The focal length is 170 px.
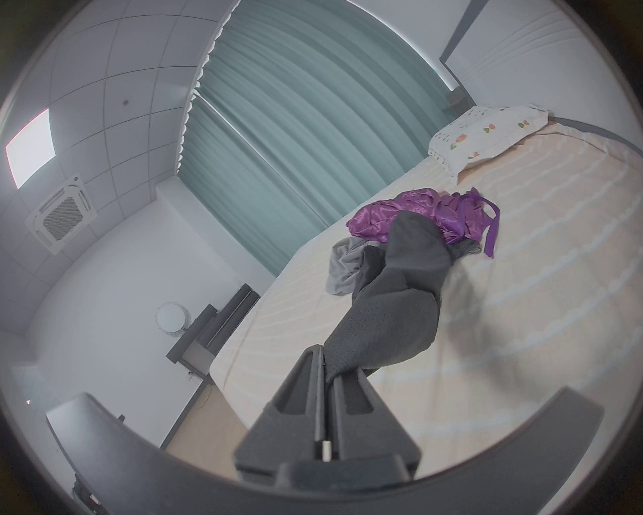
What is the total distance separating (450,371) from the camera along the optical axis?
0.164 m

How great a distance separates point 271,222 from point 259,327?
168.7 cm

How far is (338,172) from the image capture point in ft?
5.031

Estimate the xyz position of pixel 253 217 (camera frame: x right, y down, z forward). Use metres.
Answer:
(-0.965, -0.580, 2.342)

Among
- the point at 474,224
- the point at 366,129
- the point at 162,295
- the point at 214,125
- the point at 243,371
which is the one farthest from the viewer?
the point at 162,295

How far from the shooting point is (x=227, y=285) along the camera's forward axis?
8.917 ft

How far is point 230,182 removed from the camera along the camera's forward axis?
6.869ft

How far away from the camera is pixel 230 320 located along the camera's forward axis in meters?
2.367

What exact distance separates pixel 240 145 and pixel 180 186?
68.85 inches

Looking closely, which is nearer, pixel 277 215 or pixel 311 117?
pixel 311 117

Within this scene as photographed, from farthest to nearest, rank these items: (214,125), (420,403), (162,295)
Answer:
(162,295) > (214,125) > (420,403)

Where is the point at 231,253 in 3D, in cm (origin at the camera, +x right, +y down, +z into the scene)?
(-149.6, -6.6, 271.7)

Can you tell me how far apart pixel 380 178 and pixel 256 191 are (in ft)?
4.884

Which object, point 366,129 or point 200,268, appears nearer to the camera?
point 366,129

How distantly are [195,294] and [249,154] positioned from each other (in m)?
2.245

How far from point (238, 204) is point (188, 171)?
1236 millimetres

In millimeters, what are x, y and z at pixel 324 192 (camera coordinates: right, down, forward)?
(37, -673, 1721)

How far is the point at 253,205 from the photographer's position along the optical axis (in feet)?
7.232

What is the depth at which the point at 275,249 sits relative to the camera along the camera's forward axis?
2.597m

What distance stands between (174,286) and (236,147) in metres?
2.243

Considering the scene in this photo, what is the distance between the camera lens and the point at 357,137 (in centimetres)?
127.2

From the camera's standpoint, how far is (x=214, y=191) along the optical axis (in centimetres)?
232.4

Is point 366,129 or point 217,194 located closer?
point 366,129
